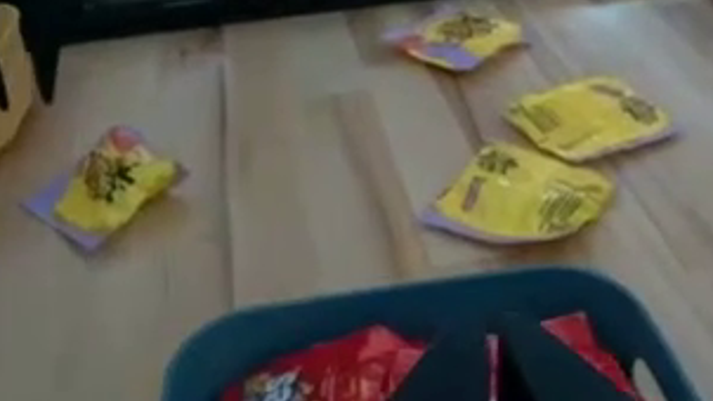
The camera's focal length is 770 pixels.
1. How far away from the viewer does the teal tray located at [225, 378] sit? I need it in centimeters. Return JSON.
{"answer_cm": 25.9}
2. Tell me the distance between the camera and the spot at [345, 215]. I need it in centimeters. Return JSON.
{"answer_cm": 39.5}
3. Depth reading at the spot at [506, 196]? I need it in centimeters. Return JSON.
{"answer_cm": 38.1}
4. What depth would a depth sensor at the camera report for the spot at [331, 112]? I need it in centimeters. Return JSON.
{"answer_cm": 48.0}
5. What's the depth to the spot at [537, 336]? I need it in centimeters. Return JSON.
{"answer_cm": 9.6}
